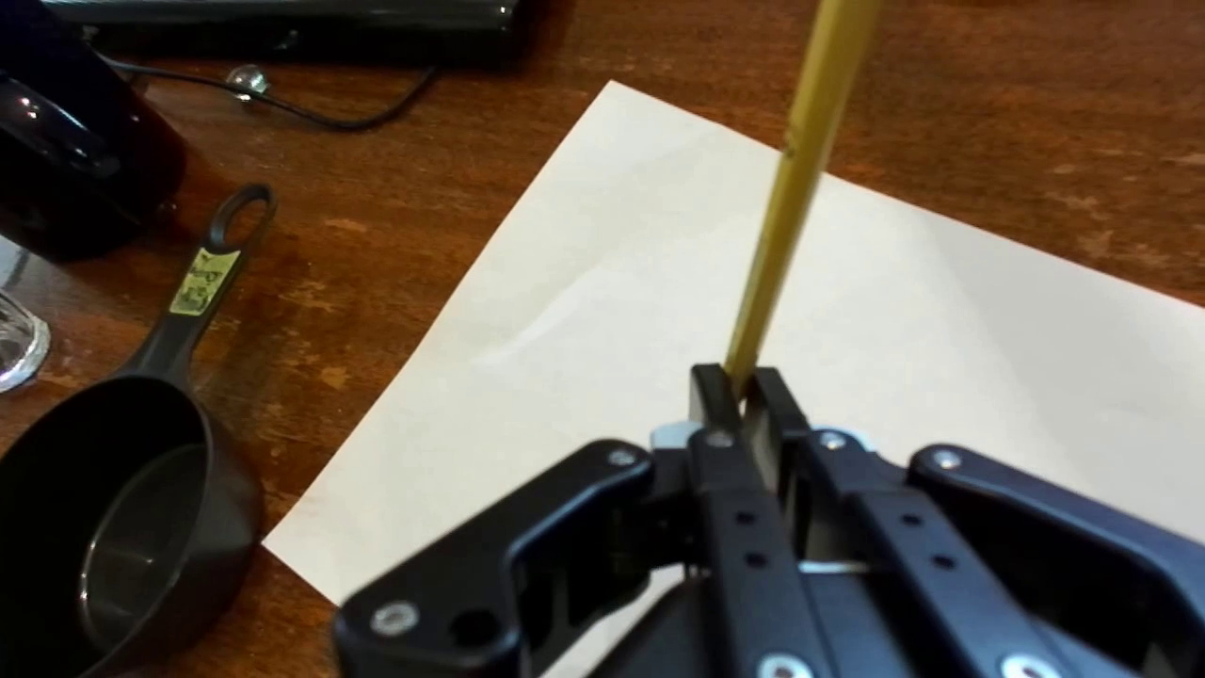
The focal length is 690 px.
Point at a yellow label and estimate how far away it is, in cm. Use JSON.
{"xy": [211, 265], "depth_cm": 24.1}
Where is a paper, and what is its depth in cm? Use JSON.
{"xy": [955, 340], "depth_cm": 22.5}
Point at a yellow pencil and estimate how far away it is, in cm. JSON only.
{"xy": [843, 29], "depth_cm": 9.0}
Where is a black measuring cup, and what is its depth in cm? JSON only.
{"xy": [132, 502], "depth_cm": 24.2}
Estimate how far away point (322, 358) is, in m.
0.262
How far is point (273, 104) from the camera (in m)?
0.318
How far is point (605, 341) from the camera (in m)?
0.247
